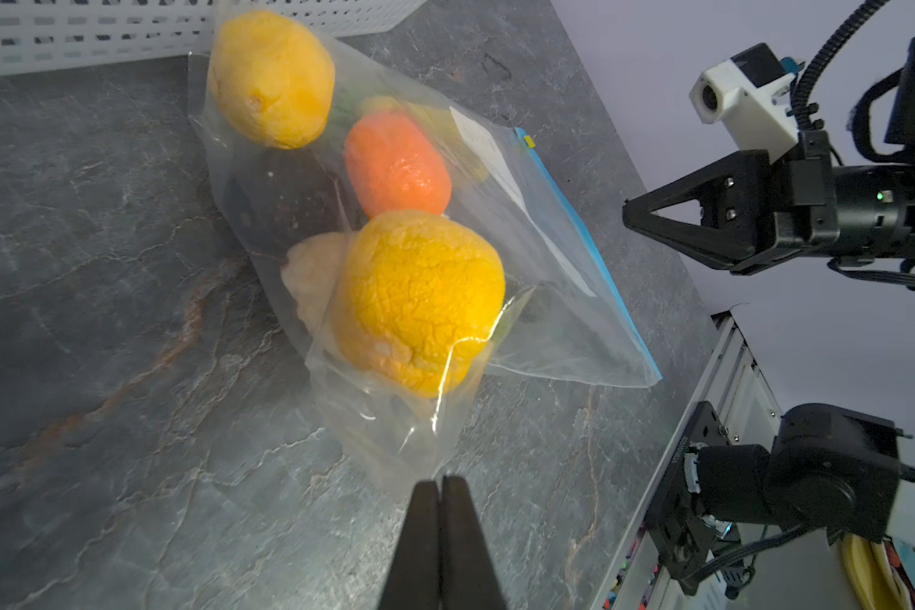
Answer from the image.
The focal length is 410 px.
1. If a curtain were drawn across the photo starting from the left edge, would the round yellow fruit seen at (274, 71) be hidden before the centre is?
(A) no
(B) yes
B
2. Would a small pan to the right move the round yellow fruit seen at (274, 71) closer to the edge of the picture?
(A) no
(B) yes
B
